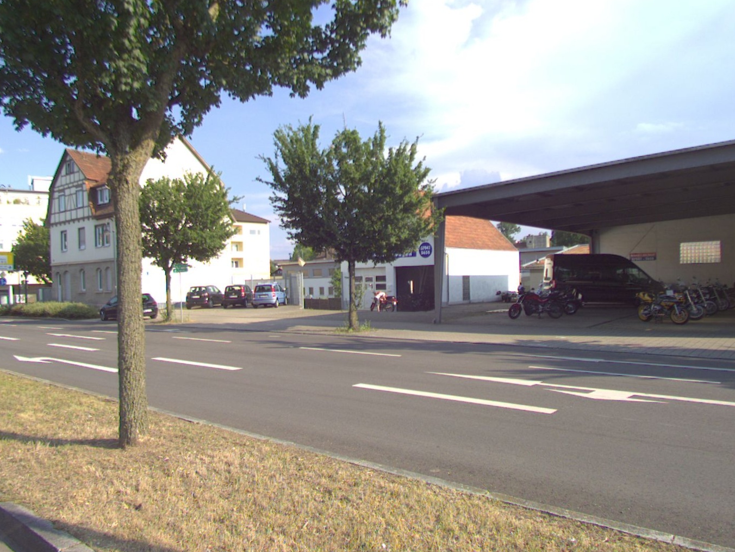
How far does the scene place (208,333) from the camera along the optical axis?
20.8 metres

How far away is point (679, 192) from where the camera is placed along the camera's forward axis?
23235mm

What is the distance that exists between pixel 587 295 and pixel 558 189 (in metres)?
11.2

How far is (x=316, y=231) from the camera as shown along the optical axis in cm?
1987

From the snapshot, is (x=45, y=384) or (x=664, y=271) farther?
(x=664, y=271)

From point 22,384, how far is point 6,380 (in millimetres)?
382

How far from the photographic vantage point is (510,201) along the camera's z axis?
23.1 metres

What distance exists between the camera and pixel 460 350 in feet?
42.8

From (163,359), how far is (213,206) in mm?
14209

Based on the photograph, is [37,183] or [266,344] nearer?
[266,344]

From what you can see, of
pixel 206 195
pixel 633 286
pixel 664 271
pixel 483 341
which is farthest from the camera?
pixel 664 271

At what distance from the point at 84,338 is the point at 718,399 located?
1884 cm

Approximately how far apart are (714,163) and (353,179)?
407 inches

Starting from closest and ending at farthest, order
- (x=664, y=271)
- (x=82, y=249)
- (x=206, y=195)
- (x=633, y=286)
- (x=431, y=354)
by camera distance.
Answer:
(x=431, y=354) < (x=206, y=195) < (x=633, y=286) < (x=664, y=271) < (x=82, y=249)

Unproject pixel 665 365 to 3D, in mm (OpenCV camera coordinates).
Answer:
(5565, 1636, 10530)

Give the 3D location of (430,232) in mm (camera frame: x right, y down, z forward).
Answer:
(2074, -1415, 18369)

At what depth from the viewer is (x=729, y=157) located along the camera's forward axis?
15.6 meters

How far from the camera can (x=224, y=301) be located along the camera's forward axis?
35.1 meters

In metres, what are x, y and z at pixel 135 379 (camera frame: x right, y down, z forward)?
(-4.09, 1.77, 9.25)

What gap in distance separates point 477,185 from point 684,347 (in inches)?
345

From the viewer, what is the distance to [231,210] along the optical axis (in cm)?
2799

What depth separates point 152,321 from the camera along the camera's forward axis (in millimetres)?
29030
